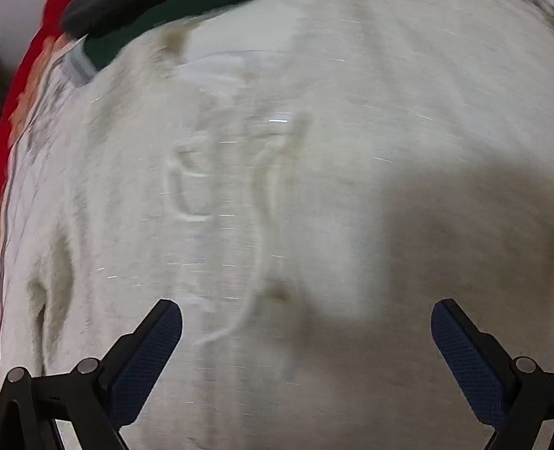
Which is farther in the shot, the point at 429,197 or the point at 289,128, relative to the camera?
the point at 289,128

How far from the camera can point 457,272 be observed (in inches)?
5.24

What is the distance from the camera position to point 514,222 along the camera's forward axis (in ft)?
0.406

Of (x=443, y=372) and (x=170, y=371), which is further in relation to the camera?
(x=170, y=371)

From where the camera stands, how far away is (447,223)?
0.451 ft

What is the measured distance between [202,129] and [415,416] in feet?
0.747

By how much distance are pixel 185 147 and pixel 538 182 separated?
231 mm

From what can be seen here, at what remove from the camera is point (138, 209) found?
0.704 ft

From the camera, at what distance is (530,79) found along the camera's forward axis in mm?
121

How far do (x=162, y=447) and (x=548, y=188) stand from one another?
319 millimetres

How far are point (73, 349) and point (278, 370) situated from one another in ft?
0.735

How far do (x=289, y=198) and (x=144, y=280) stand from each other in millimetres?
122

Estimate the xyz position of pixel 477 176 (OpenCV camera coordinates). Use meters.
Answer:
(0.106, -0.025, 0.133)

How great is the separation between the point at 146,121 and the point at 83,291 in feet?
0.540

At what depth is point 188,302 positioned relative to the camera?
0.183 m

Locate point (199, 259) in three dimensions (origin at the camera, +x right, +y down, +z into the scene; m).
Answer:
(-0.049, 0.022, 0.185)

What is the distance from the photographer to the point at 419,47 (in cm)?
15.2

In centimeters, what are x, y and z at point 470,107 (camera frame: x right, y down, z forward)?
(11.0, -6.7, 13.6)

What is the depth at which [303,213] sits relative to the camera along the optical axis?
0.164 meters

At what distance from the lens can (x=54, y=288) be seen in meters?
0.260

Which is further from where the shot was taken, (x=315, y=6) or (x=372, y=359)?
(x=315, y=6)
